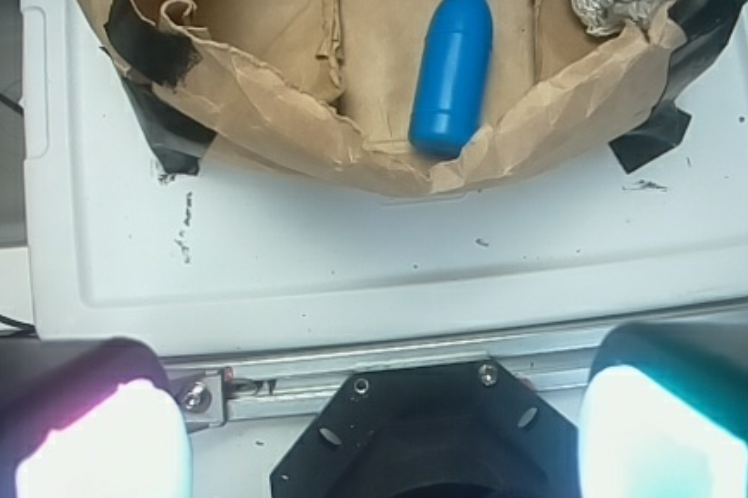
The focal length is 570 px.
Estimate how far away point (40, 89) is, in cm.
30.0
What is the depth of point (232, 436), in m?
0.285
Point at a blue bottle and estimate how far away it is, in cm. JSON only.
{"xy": [446, 114], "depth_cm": 26.9}
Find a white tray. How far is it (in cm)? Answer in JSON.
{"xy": [232, 258], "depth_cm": 29.3}
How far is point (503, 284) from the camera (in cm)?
29.0
